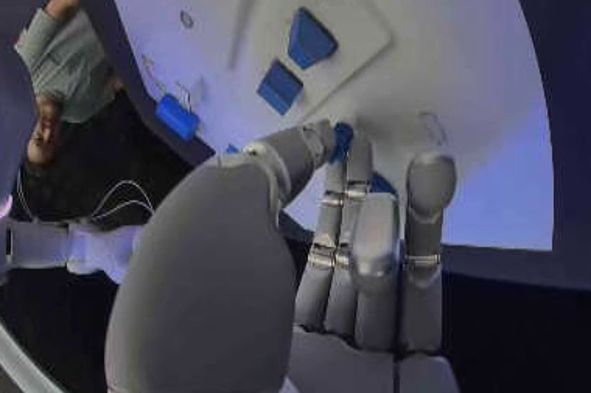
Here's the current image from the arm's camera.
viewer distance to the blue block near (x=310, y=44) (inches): 3.2
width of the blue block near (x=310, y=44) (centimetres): 1.9
